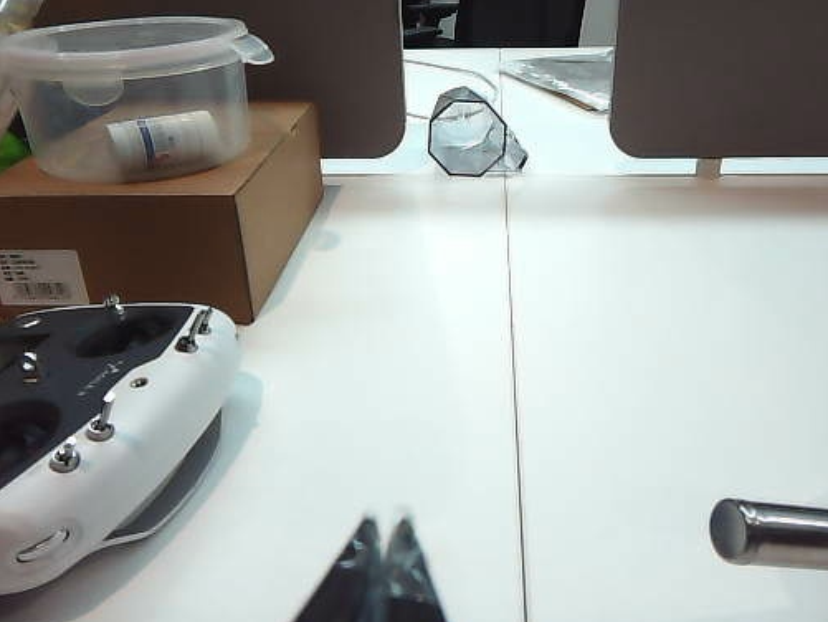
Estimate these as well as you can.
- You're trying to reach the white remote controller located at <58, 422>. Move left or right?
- left
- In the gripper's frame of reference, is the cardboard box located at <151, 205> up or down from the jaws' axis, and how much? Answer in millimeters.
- down by 123 millimeters
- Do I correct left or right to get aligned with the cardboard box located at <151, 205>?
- left
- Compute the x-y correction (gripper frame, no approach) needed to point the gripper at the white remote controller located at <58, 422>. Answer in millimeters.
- left by 163 millimeters, down by 140 millimeters
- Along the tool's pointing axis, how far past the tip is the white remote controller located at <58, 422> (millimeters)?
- 178 millimeters
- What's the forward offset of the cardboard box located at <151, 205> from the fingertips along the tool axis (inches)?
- 14.0 inches
